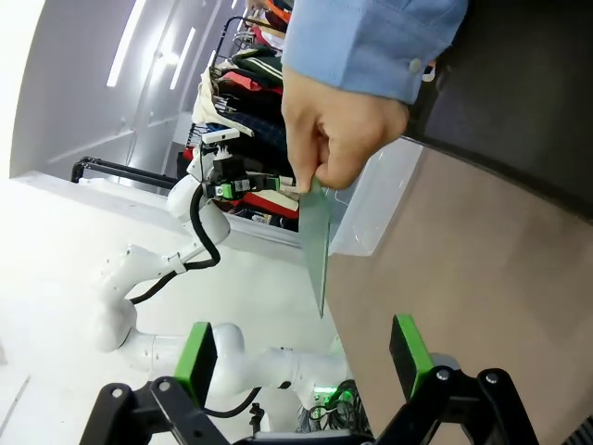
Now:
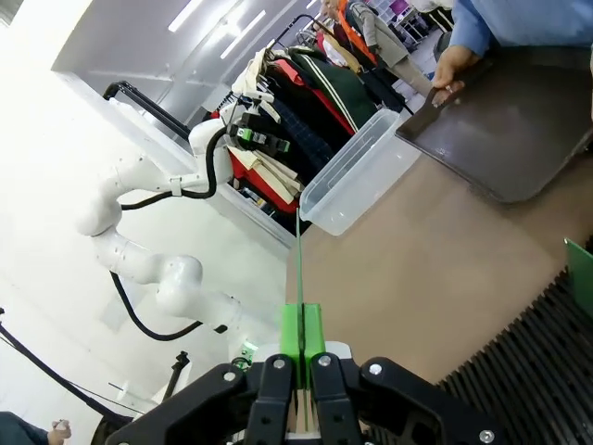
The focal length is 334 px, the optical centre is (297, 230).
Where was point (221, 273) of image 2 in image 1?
[258, 304]
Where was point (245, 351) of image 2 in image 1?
[317, 396]
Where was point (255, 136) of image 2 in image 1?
[237, 186]
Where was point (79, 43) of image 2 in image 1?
[25, 140]
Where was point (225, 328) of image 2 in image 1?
[289, 383]
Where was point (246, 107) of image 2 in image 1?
[214, 153]
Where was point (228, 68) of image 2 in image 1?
[182, 95]
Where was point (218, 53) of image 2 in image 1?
[166, 86]
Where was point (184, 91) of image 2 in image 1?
[150, 135]
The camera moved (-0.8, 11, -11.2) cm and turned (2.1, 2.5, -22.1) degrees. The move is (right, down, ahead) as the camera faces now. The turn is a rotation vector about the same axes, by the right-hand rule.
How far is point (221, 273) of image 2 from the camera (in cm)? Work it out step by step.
Match in image 1: (258, 304)
Lens distortion: small
Without the rotation = (258, 304) rotated by (-2.1, -2.5, 22.1) degrees = (215, 294)
Disparity in y = 294 - 273 = 21 px
Pixels from centre = 294 - 230 = 64 px
Depth = (focal length * move down - pixels from centre * move ahead) / disparity = (334 * 11 - 64 * (-11.2)) / 21 = (3674 - (-716.8)) / 21 = 4390.8 / 21 = 209.1 cm
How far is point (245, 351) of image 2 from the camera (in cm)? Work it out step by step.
Match in image 1: (317, 396)
Lens distortion: too large to triangulate
Estimated depth ≈ 94.4 cm
